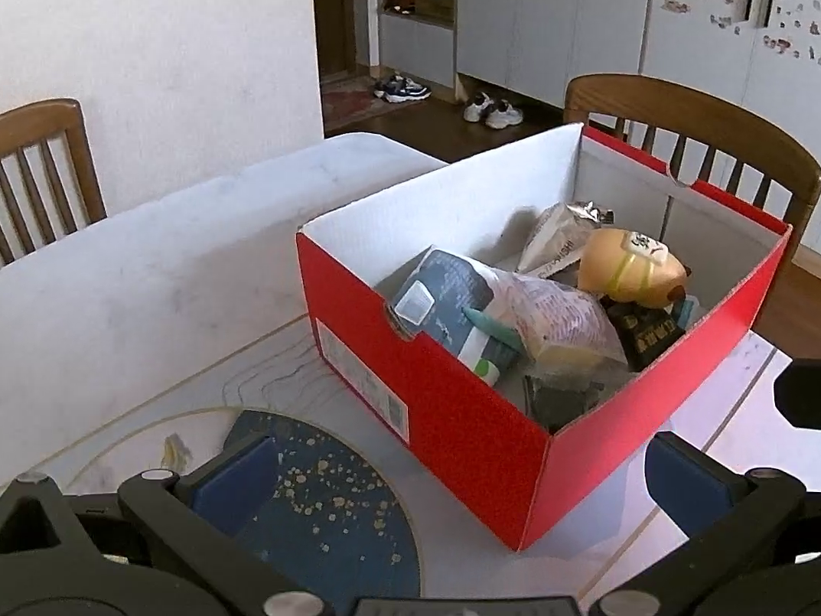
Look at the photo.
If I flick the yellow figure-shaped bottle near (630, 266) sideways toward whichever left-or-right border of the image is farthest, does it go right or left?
Left
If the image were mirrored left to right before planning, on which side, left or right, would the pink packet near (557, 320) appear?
Left
